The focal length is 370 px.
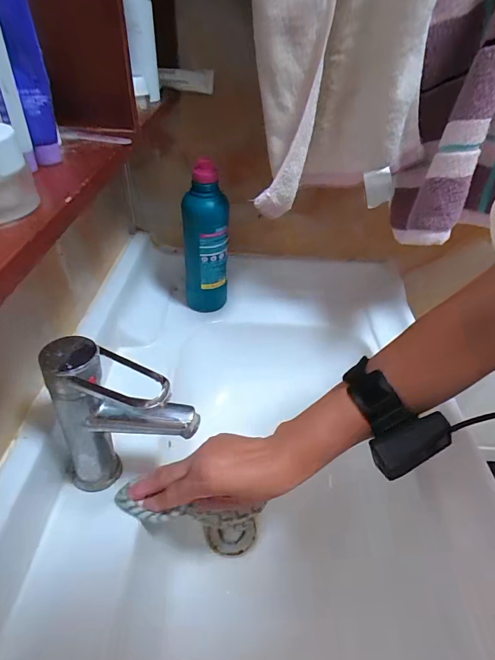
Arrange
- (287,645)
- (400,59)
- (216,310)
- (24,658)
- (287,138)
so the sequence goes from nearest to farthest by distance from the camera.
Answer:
(24,658)
(400,59)
(287,138)
(287,645)
(216,310)

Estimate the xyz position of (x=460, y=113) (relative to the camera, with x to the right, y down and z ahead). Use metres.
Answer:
(0.212, -0.215, 0.371)

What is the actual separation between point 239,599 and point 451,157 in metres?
0.59

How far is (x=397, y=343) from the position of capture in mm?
377

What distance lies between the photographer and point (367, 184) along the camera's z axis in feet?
1.49

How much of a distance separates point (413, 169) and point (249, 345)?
0.33 m

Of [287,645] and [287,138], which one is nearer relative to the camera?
[287,138]

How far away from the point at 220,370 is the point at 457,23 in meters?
0.48

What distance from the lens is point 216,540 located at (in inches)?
18.46

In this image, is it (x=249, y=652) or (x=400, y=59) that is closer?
(x=400, y=59)

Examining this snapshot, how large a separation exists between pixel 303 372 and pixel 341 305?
0.458ft

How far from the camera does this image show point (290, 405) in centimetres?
55.8

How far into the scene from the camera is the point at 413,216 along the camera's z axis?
0.43 meters

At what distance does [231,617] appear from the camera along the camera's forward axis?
48.2cm

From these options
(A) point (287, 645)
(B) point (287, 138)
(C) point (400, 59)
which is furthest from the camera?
(A) point (287, 645)

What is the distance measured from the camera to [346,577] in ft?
1.71

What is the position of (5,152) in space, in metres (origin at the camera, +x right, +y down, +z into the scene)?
(-0.114, -0.084, 0.177)

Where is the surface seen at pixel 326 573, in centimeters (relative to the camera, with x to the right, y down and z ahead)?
(11.2, 34.4, 52.7)

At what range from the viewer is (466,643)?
1.465 feet

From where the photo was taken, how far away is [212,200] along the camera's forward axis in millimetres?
508

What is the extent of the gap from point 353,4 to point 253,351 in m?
0.42

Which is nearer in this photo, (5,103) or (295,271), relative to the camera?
(5,103)

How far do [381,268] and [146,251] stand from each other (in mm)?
414
